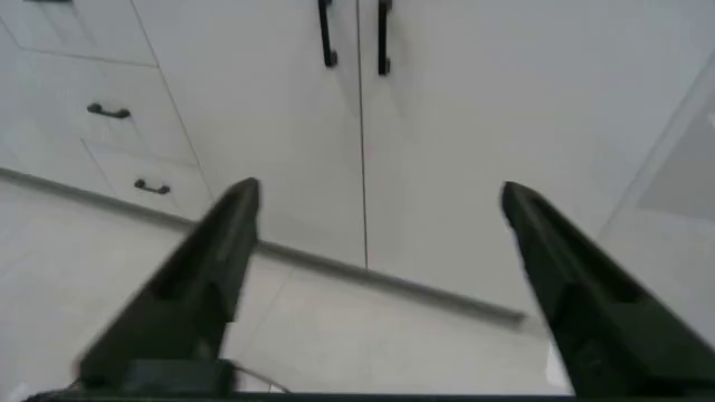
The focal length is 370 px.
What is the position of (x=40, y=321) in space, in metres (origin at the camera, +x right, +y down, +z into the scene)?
(-0.770, 0.294, 0.887)

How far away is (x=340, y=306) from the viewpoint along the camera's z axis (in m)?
0.863

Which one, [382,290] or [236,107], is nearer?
[236,107]

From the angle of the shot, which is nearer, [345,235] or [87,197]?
[345,235]

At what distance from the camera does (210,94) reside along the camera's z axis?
0.647m

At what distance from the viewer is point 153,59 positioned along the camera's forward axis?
640mm

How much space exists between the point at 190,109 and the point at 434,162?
1.533ft

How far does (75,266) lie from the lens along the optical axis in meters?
0.992

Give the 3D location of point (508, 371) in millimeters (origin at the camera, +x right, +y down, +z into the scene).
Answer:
(310, 346, 736)

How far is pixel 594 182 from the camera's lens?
1.663ft

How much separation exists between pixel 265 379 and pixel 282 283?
228 millimetres

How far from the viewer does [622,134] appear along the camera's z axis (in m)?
0.450

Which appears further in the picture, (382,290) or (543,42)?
(382,290)

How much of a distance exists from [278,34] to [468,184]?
0.365 metres

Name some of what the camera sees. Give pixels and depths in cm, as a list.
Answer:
- black door handles (382, 39): 45.1 cm

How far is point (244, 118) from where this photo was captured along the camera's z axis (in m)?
0.657

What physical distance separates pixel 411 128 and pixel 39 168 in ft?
3.914

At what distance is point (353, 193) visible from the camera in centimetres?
68.5
